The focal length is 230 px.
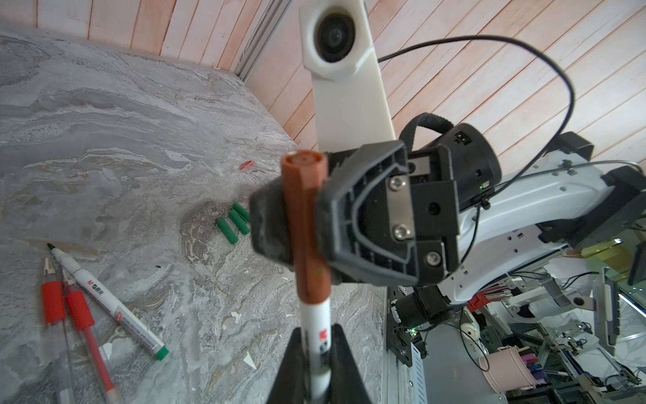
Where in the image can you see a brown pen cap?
(307, 228)

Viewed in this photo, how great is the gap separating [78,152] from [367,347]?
0.486 metres

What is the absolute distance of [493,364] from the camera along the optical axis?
671 millimetres

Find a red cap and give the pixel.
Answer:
(248, 165)

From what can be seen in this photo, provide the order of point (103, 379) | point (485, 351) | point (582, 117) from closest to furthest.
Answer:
point (103, 379)
point (582, 117)
point (485, 351)

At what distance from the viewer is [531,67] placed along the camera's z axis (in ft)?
1.805

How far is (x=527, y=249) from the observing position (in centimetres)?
34.7

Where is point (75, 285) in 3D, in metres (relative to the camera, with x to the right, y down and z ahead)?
(-0.204, 0.062, 0.191)

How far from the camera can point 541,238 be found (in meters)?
0.328

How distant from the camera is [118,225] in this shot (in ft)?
0.790

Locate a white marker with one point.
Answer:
(317, 329)

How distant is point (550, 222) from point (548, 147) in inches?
3.65

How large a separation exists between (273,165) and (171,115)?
0.695 feet

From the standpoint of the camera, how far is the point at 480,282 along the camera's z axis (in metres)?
0.404

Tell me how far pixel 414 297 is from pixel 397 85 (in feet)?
1.712

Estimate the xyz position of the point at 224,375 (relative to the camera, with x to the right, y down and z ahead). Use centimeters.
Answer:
(-9.5, 16.2, 23.1)

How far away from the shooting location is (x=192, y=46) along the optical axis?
1.776ft

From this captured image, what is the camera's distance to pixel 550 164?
0.277m

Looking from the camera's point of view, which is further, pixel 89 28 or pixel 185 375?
pixel 89 28

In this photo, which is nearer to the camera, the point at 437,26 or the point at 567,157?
the point at 567,157
